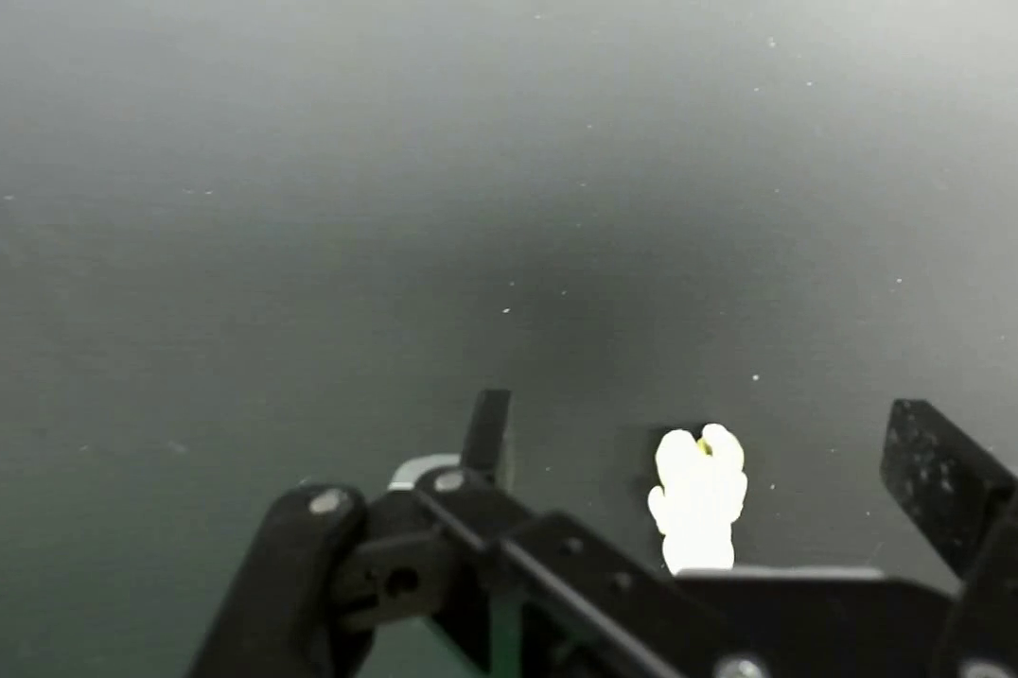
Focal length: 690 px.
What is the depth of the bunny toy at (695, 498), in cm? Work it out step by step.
Physical size ≈ 5.0 cm
Edge pixels: (647, 503), (747, 493)
Apparent size = √((747 − 647)² + (503 − 493)²) = 100 px
Distance = focal length × physical size / apparent size = 690 × 5.0 / 100 = 34.5 cm
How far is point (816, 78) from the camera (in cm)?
28.7
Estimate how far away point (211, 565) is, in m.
0.390
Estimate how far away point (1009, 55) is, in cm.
28.0
